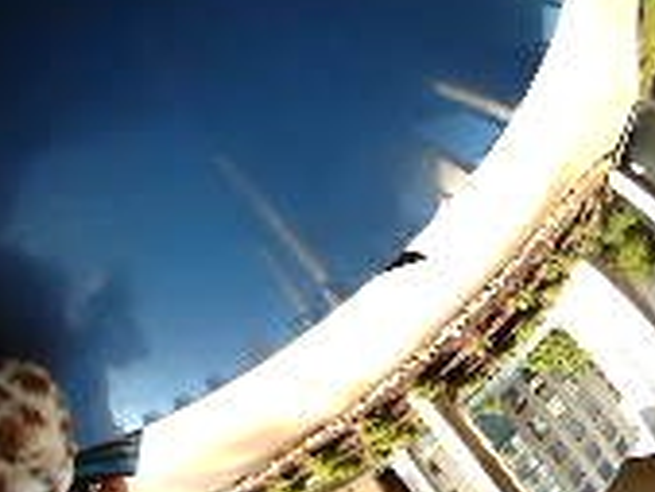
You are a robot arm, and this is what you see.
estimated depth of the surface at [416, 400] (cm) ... 466.7
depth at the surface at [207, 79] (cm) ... 7.8
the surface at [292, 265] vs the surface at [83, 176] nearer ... surface at [83, 176]
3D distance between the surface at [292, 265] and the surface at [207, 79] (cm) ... 10.1
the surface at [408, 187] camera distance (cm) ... 17.5
